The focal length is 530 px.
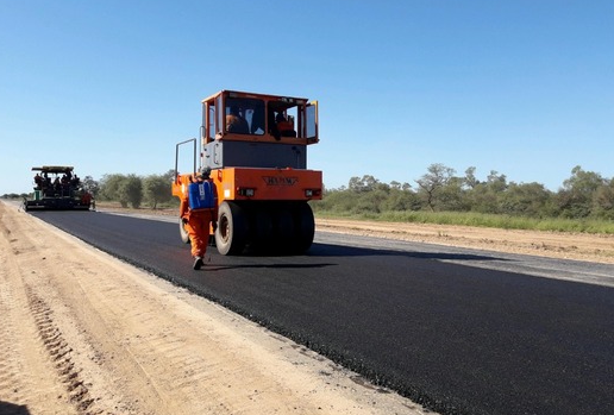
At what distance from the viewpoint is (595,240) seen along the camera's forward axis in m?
18.6

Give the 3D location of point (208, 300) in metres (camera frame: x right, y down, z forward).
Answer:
(-1.11, 1.05, 6.07)

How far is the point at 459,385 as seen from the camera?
10.9 ft

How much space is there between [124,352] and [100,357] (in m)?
0.18

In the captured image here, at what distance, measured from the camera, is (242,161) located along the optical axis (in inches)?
407

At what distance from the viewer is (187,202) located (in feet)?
32.4

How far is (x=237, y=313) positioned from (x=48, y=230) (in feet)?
46.5

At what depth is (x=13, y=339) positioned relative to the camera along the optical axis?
4.77 m

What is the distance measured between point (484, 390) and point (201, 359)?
2.06 metres

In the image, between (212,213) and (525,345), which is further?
(212,213)

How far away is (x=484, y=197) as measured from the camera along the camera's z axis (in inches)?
1861

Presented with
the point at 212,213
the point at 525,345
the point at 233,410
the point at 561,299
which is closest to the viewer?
the point at 233,410

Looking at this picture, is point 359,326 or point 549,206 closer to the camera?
point 359,326

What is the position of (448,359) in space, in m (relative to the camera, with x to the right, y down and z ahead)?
(1.02, 1.10, 3.82)

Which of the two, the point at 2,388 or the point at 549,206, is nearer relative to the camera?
the point at 2,388

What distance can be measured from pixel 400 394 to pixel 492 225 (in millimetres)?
25515

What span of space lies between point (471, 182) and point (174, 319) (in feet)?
232

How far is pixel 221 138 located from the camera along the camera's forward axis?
1015 centimetres

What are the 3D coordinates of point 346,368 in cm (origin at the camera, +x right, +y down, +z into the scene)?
(29, 115, 379)

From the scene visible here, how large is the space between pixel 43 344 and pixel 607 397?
4308mm

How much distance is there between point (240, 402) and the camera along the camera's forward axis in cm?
324

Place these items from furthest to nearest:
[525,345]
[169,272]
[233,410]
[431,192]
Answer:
1. [431,192]
2. [169,272]
3. [525,345]
4. [233,410]

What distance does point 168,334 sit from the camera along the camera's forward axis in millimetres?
4735
